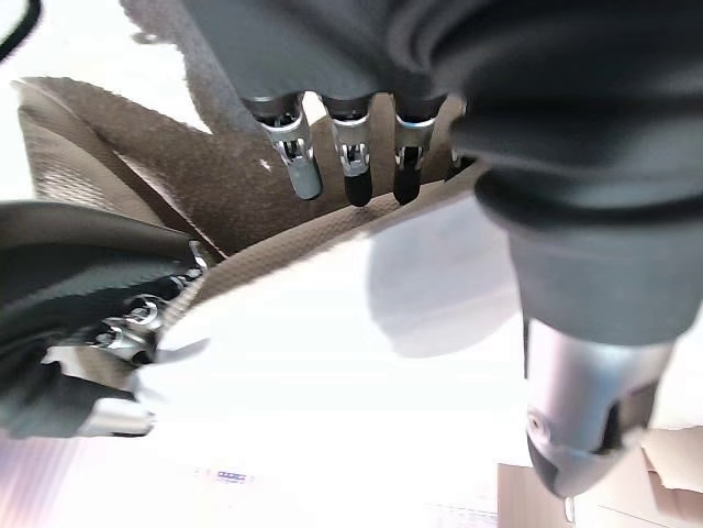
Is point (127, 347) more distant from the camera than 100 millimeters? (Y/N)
Y
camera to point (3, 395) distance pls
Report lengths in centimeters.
12.2
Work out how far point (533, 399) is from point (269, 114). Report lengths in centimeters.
11.9
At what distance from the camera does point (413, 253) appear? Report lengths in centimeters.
14.2
